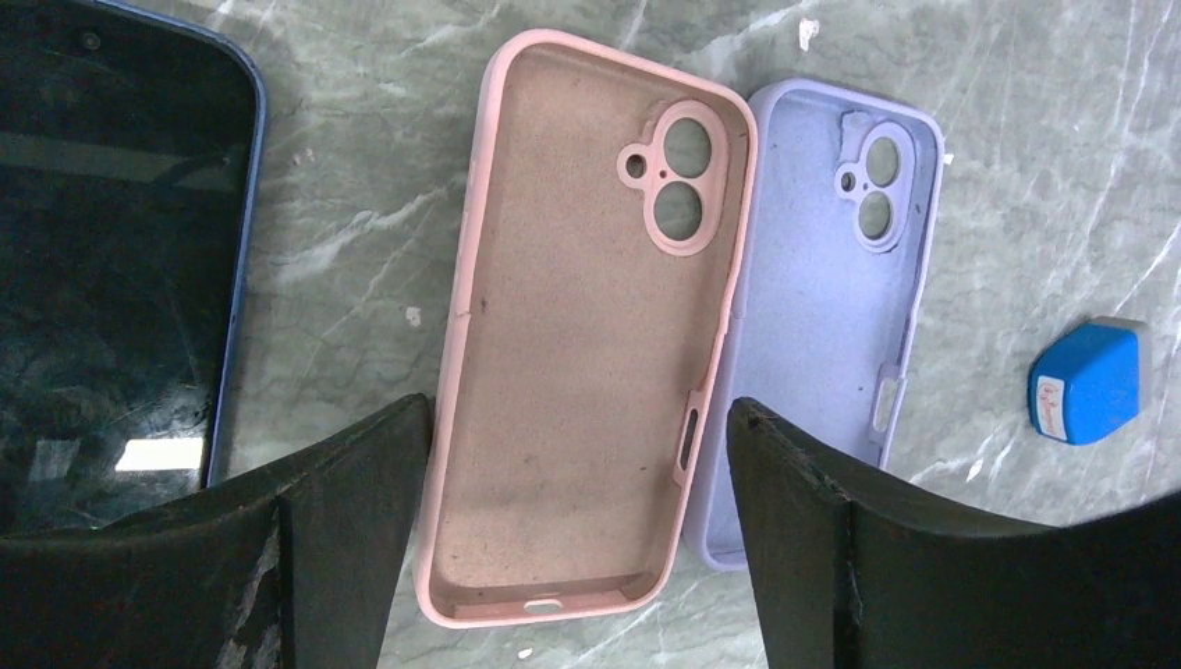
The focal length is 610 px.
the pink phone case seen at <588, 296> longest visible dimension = 5.9 inches
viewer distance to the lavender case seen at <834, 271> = 7.8 inches
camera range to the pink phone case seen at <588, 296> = 6.3 inches
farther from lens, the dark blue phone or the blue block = the blue block
